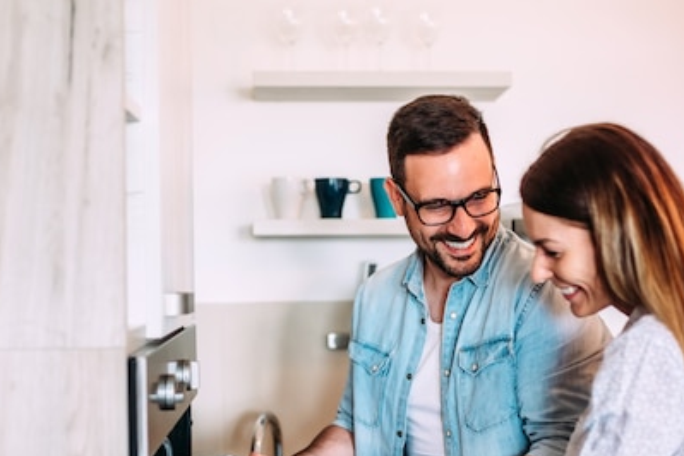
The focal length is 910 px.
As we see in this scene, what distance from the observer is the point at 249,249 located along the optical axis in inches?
104

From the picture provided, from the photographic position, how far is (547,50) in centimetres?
271

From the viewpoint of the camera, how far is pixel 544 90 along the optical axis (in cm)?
270

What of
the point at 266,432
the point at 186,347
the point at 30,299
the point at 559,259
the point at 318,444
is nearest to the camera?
the point at 30,299

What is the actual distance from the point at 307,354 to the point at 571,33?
1.22m

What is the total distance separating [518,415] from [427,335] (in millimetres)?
233

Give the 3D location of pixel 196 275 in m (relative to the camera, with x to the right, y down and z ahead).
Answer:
(-0.42, 0.14, 2.62)

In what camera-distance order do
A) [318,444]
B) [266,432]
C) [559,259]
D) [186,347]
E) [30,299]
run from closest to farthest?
1. [30,299]
2. [559,259]
3. [186,347]
4. [318,444]
5. [266,432]

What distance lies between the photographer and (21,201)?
941 mm

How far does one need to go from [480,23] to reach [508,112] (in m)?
0.27

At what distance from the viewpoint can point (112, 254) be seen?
937 millimetres

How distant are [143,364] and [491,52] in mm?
1962

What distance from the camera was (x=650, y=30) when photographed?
2742mm

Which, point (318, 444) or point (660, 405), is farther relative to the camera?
point (318, 444)

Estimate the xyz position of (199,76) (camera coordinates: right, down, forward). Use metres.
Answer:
(-0.40, -0.43, 2.64)

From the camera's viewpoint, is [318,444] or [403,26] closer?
[318,444]

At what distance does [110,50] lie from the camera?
944 mm

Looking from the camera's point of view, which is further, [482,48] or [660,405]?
[482,48]

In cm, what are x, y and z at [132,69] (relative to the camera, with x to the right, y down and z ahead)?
(-25, -19, 110)

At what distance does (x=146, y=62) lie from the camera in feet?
3.65

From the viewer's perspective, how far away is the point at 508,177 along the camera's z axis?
268cm

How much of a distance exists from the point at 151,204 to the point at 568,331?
2.26 ft

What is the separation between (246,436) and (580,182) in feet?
5.75
